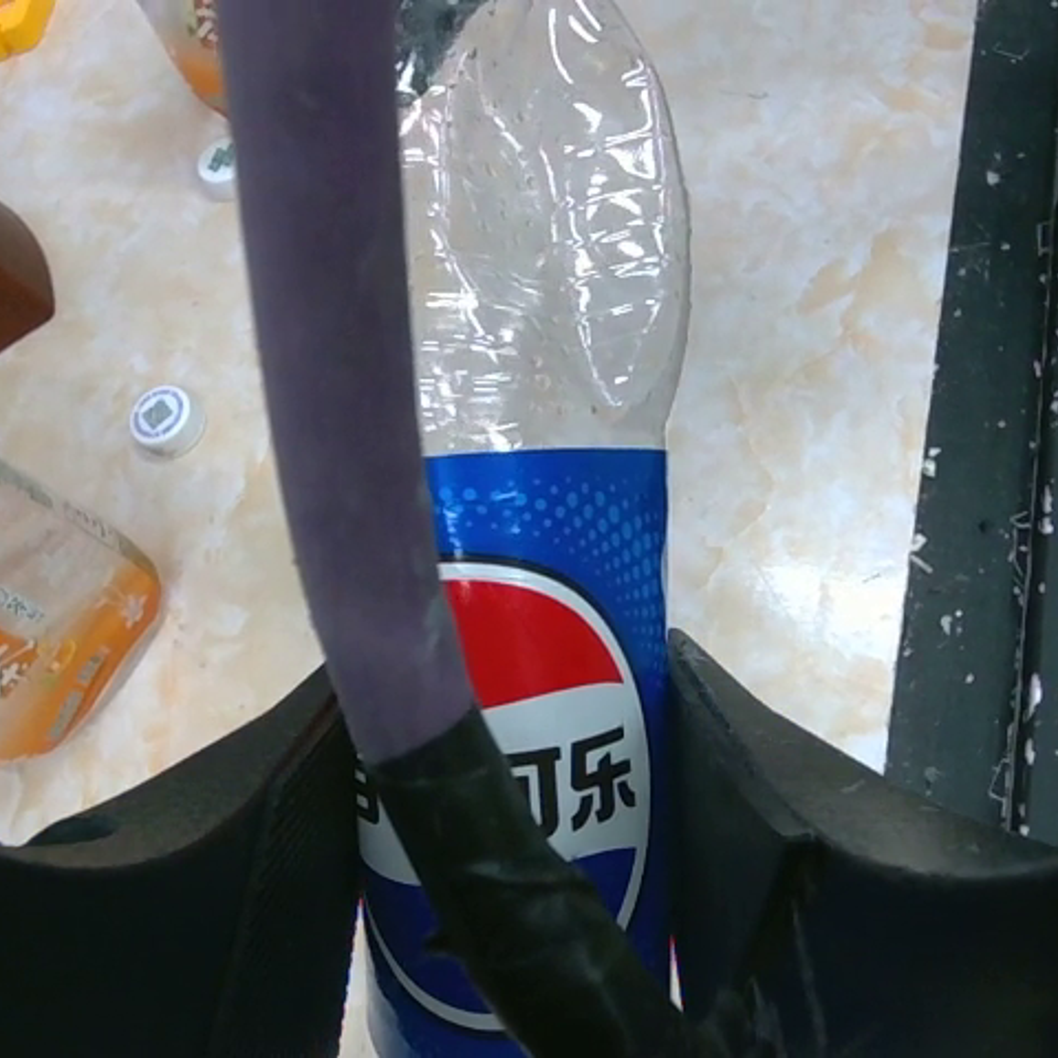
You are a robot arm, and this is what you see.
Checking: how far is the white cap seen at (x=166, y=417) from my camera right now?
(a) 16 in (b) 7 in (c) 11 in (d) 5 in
a
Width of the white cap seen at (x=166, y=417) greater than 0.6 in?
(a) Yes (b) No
a
